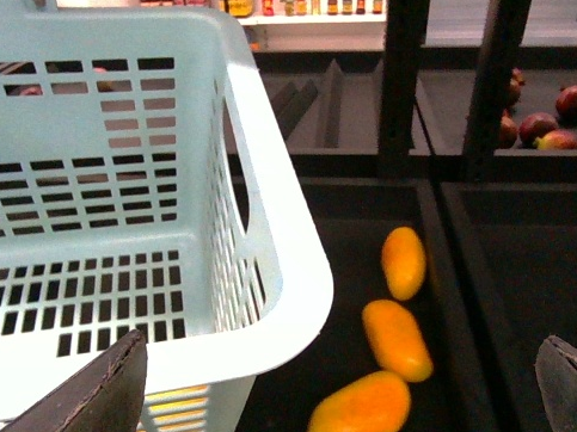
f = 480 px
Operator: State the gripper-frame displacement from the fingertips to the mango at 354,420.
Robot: Head 4.0 cm to the right, 30.1 cm down and 23.1 cm forward.
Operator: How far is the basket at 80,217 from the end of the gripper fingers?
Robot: Roughly 36.2 cm.
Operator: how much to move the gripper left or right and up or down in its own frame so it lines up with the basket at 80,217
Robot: In the tool frame, pointing the fingers straight at the basket at 80,217 calls for a shift of 19.7 cm to the left and 11.1 cm down.
